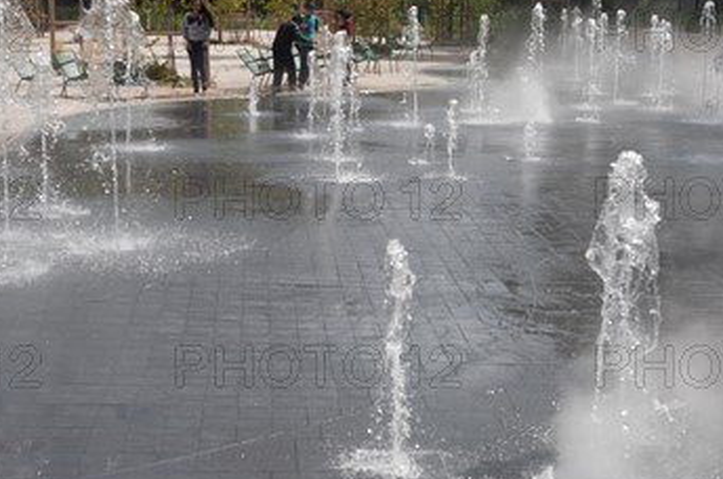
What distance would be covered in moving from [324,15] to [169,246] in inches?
916

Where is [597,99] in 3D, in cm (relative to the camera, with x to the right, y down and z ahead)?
(456, -270, 2569)

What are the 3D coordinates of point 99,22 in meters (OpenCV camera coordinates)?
(-4.65, -3.87, 23.82)

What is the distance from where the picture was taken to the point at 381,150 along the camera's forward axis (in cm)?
1683

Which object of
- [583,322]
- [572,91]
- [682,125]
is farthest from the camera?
[572,91]

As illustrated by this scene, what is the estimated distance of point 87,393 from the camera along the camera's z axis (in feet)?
22.3

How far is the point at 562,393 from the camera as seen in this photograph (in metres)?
6.89

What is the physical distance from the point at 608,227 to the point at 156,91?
16.4 m

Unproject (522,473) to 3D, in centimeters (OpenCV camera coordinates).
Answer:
(70, 102, 577)

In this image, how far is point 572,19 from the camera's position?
111 feet

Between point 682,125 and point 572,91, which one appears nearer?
point 682,125

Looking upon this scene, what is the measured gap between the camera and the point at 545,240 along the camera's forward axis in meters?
11.0

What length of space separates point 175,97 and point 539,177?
1089 centimetres

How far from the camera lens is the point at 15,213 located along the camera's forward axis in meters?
11.9

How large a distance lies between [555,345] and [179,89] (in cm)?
1837

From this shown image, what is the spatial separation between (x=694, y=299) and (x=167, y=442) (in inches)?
170

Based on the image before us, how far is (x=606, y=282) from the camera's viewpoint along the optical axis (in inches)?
363

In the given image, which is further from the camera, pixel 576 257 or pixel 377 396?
pixel 576 257

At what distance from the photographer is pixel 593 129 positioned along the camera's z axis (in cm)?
1982

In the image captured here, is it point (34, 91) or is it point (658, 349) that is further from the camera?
point (34, 91)

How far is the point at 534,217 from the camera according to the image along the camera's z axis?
12013 millimetres

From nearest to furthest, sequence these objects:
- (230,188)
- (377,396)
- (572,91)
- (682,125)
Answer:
1. (377,396)
2. (230,188)
3. (682,125)
4. (572,91)

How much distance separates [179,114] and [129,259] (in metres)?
11.4
